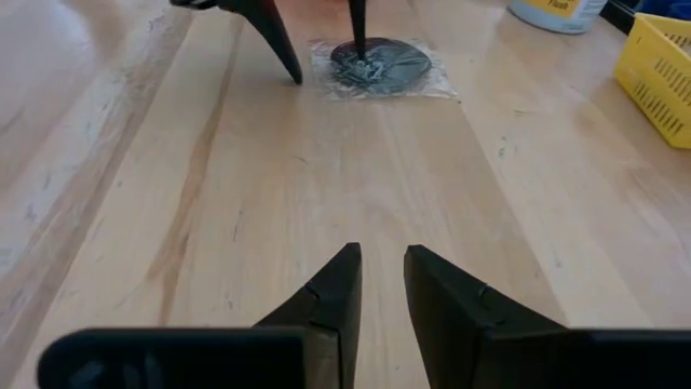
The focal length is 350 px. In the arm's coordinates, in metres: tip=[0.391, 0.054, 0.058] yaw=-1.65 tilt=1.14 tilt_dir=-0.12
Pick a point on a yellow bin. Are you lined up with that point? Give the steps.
Yellow bin: pixel (653, 65)
Where the gripper would land if lowered straight down: (357, 338)
Error right in the picture ≈ 0.268 m
Error up in the picture ≈ 0.245 m
Picture right, in the arm's axes = (cos(yaw), sin(yaw)) = (cos(-1.65), sin(-1.65)) = (-0.079, -0.997)
Picture up, in the arm's axes = (-sin(yaw), cos(yaw)) = (0.997, -0.079)
Move = error right · picture right + error up · picture up = 0.268 · (-0.079, -0.997) + 0.245 · (0.997, -0.079) = (0.223, -0.287) m
New position = tip + move = (0.391, 0.054) + (0.223, -0.287) = (0.614, -0.233) m
Length of the move = √(0.223² + (-0.287)²) = 0.363 m
Lined up (within 0.02 m)? 0.363 ≥ 0.02, so no
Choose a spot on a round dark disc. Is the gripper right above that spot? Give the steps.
Round dark disc: pixel (394, 66)
Where the gripper would land if lowered straight down: (357, 338)
Error right in the picture ≈ 0.035 m
Error up in the picture ≈ 0.245 m
Picture right, in the arm's axes = (cos(yaw), sin(yaw)) = (cos(-1.65), sin(-1.65)) = (-0.079, -0.997)
Picture up, in the arm's axes = (-sin(yaw), cos(yaw)) = (0.997, -0.079)
Move = error right · picture right + error up · picture up = 0.035 · (-0.079, -0.997) + 0.245 · (0.997, -0.079) = (0.241, -0.054) m
New position = tip + move = (0.391, 0.054) + (0.241, -0.054) = (0.632, 0.000) m
Length of the move = √(0.241² + (-0.054)²) = 0.247 m
Lined up (within 0.02 m)? 0.247 ≥ 0.02, so no
